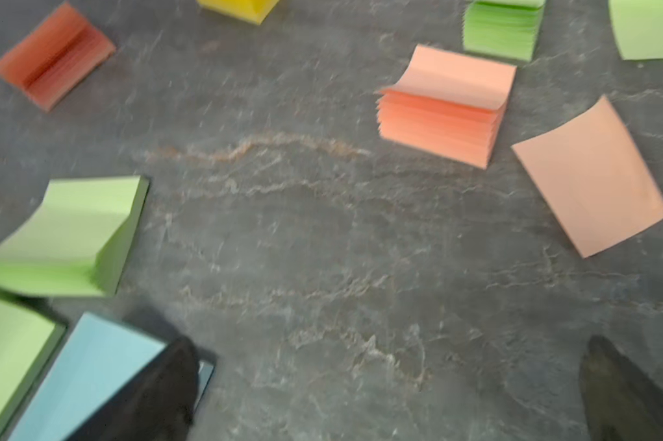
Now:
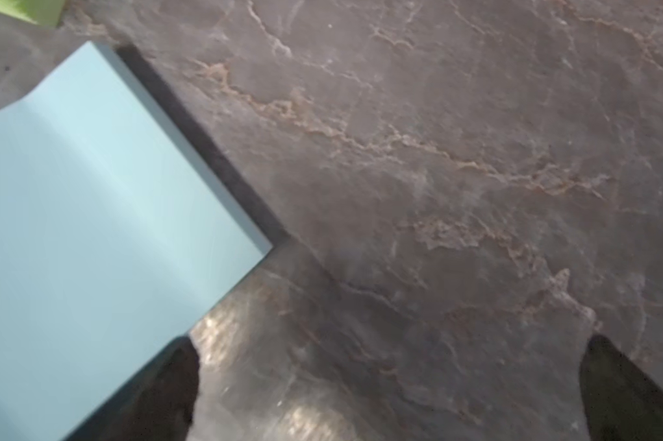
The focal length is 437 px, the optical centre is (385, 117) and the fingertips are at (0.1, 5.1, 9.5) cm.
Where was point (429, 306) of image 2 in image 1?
[301, 382]
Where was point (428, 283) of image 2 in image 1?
[299, 368]
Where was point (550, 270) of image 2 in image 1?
[364, 339]
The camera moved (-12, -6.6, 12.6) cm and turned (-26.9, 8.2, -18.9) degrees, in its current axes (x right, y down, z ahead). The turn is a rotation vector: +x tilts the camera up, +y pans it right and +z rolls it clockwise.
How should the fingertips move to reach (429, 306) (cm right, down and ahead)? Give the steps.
In image 1: (301, 382)
Lens distortion: small
Corrected for the turn = (301, 382) rotated by (26.9, -8.2, 18.9) degrees = (206, 113)
Parallax in x = 206 - 429 = -223 px
Pixels from centre = 206 - 385 = -179 px
Depth = (focal length · move right - pixels from centre · move ahead) / parallax = (437 · (-12) - (-179) · 12.6) / (-223) = (-5244 - (-2255.4)) / (-223) = -2988.6 / (-223) = 13.4 cm
Right of the camera ≈ 1.4 cm
Down from the camera ≈ 5.4 cm
Offset = (right, down, depth) - fingertips = (1.4, 5.4, 13.4) - (0.1, 5.1, 9.5) = (1.3, 0.3, 3.9) cm
Is that point where the fingertips would close? no
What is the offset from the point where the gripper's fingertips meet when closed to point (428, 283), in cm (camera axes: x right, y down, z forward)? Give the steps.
In image 1: (299, 368)
Lens distortion: small
Corrected for the turn = (299, 368) rotated by (26.9, -8.2, 18.9) degrees = (207, 102)
Parallax in x = 207 - 428 = -221 px
Pixels from centre = 207 - 385 = -178 px
Depth = (focal length · move right - pixels from centre · move ahead) / parallax = (437 · (-12) - (-178) · 12.6) / (-221) = (-5244 - (-2242.8)) / (-221) = -3001.2 / (-221) = 13.6 cm
Right of the camera ≈ 1.4 cm
Down from the camera ≈ 4.8 cm
Offset = (right, down, depth) - fingertips = (1.4, 4.8, 13.6) - (0.1, 5.1, 9.5) = (1.3, -0.3, 4.1) cm
Is that point where the fingertips would close? no
